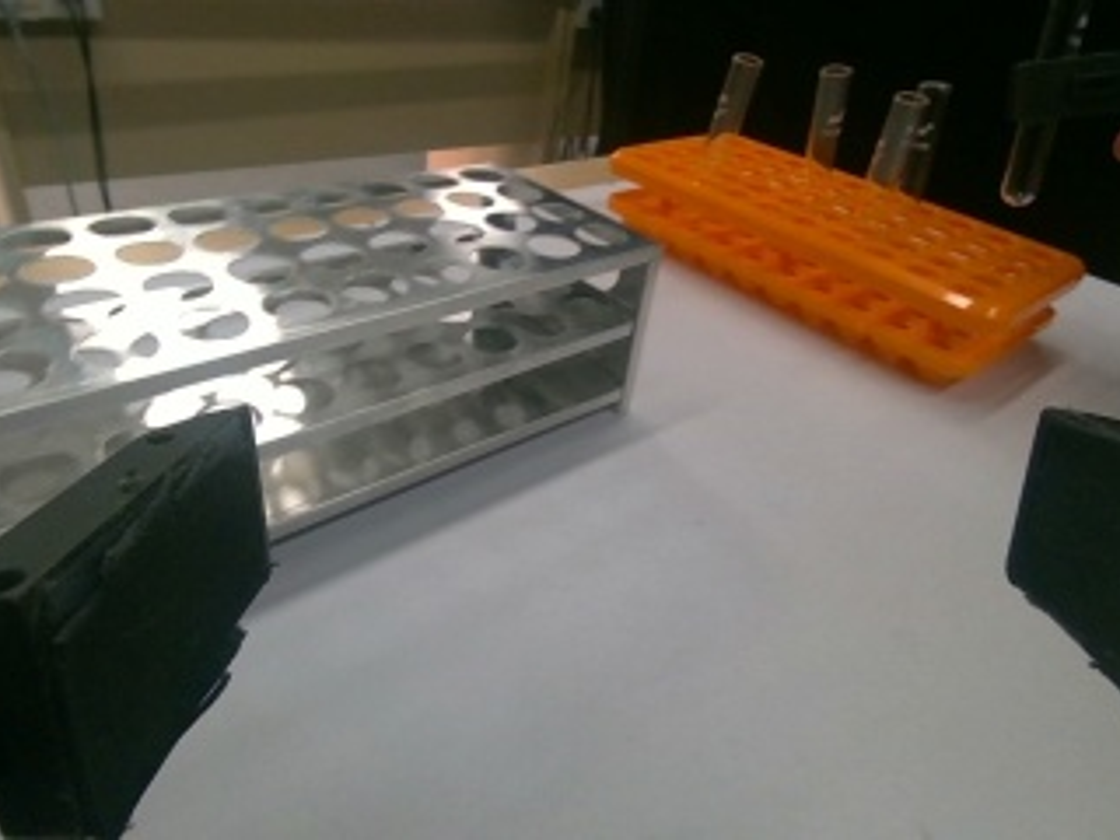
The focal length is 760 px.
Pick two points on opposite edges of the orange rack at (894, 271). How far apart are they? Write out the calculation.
Actual size: about 23.7 cm
Edge pixels: (621, 176), (1034, 331)
Size in the image = sqrt((1034 - 621)^2 + (331 - 176)^2) = 441 px
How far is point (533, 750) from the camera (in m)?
0.187
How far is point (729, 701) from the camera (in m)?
0.206
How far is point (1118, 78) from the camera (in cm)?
31.3
